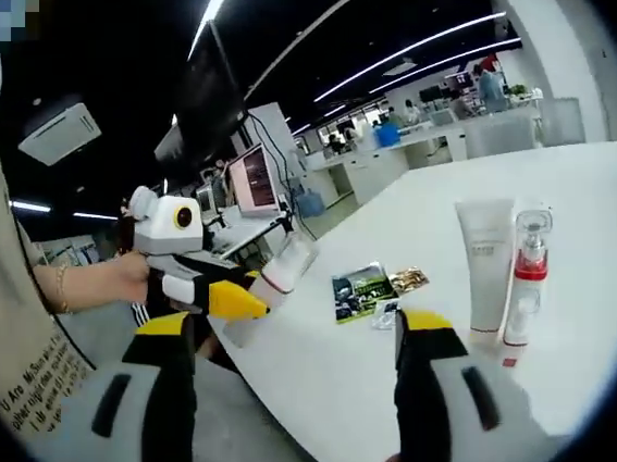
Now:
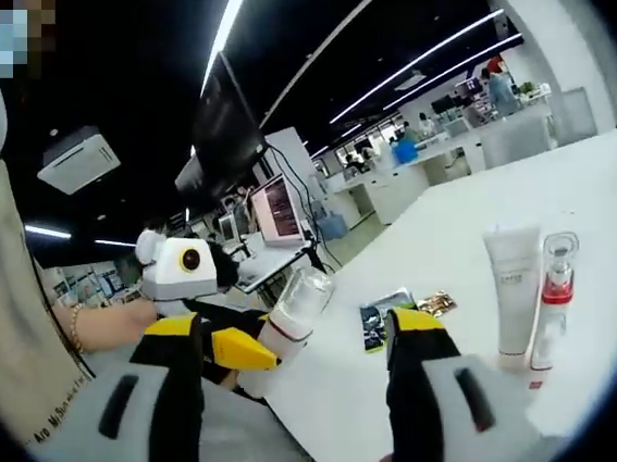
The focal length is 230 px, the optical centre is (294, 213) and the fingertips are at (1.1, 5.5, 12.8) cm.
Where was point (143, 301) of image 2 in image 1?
[133, 256]
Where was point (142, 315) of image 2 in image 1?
[131, 270]
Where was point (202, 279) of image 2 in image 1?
[193, 236]
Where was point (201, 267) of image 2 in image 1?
[192, 225]
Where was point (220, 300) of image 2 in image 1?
[207, 257]
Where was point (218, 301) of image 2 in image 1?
[205, 258]
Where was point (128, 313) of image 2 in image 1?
[117, 269]
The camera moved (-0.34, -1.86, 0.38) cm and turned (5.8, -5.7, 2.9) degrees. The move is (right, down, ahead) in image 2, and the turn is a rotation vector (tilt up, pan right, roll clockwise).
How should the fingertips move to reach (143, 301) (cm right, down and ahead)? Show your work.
In image 1: (133, 256)
Lens distortion: too large to triangulate
Estimated depth ≈ 19.8 cm
Right of the camera ≈ -16.6 cm
Down from the camera ≈ 9.7 cm
Offset = (right, down, depth) - fingertips = (-16.6, 9.7, 19.8) - (1.1, 5.5, 12.8) = (-17.7, 4.2, 7.0) cm
Between the fingers? no
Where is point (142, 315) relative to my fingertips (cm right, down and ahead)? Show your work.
In image 1: (131, 270)
Lens distortion: too large to triangulate
Estimated depth ≈ 19.4 cm
Right of the camera ≈ -16.8 cm
Down from the camera ≈ 11.3 cm
Offset = (right, down, depth) - fingertips = (-16.8, 11.3, 19.4) - (1.1, 5.5, 12.8) = (-17.9, 5.8, 6.6) cm
Between the fingers? no
